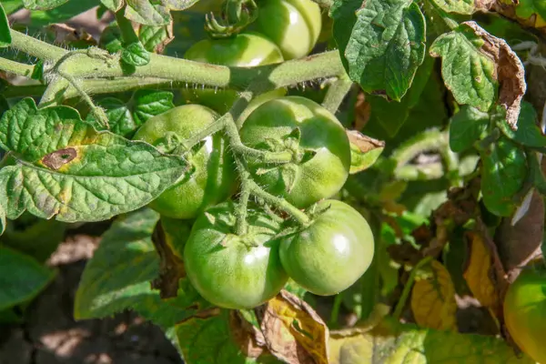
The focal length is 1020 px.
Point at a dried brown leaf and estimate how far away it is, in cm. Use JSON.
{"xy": [504, 72], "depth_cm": 52.9}
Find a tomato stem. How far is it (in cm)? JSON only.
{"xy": [409, 287], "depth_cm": 70.5}
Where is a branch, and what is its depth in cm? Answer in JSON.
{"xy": [188, 67], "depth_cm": 54.8}
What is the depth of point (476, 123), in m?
0.60
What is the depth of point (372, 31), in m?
0.50
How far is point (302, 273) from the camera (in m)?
0.51
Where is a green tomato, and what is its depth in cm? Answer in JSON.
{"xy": [201, 160], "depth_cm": 52.7}
